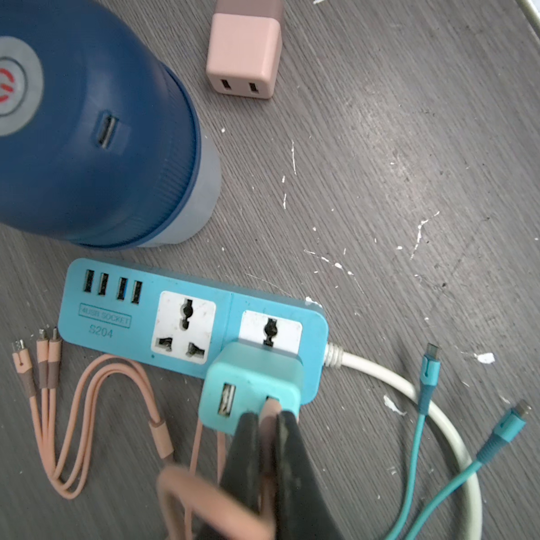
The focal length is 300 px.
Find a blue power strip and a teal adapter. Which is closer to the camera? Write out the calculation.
Blue power strip: pixel (165, 319), depth ≈ 16.6 cm
Teal adapter: pixel (252, 374), depth ≈ 11.5 cm
Comparison: 11.5 < 16.6
Closer to the camera: teal adapter
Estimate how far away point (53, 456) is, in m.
0.20
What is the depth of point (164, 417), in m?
0.20
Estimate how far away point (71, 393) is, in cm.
21.0
